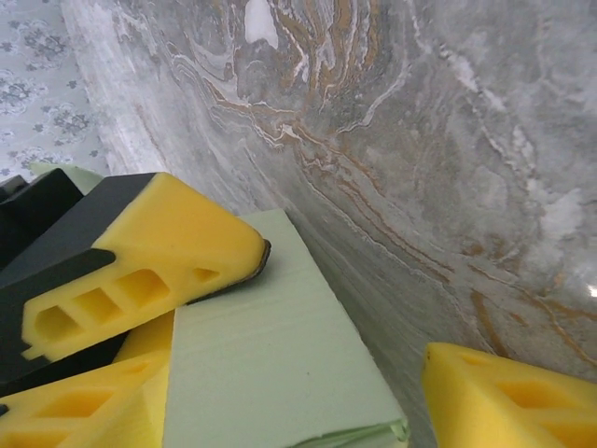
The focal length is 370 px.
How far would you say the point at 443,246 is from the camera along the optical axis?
8.7 centimetres

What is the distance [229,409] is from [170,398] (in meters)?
0.012

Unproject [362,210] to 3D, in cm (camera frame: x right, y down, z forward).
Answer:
(1.8, -0.4, 10.8)

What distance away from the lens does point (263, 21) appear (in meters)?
0.117

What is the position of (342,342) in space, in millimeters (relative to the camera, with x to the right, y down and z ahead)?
(9, 25, 78)

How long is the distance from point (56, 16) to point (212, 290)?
62.4 cm

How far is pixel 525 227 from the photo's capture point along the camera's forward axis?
6.9 centimetres

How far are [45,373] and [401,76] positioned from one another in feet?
0.433

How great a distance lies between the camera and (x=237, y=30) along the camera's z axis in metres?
0.133

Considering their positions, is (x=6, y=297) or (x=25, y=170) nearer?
(x=6, y=297)

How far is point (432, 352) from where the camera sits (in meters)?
0.087

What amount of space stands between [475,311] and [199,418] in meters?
0.064

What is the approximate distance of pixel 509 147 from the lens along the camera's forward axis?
0.219 feet

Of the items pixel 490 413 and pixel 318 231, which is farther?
pixel 318 231

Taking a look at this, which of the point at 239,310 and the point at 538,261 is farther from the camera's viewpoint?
the point at 239,310

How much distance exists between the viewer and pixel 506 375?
0.234 feet

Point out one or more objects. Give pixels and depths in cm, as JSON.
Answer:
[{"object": "paper box", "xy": [271, 355], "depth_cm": 7.6}]

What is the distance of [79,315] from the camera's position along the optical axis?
90 millimetres
